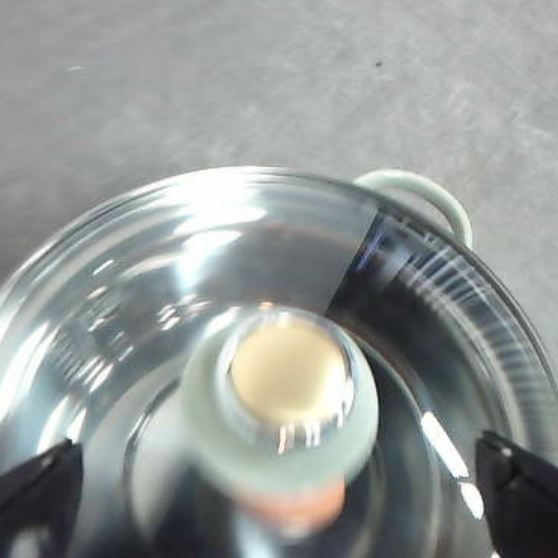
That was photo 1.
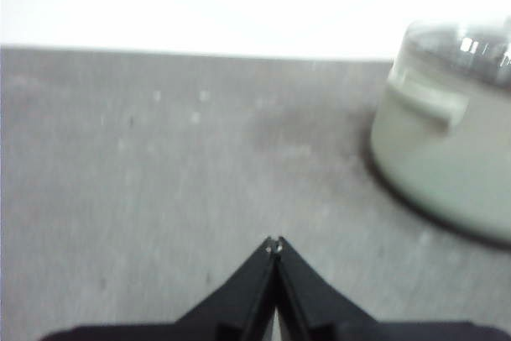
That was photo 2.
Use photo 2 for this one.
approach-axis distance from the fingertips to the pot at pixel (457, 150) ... 183mm
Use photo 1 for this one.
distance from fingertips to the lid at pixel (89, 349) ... 194mm
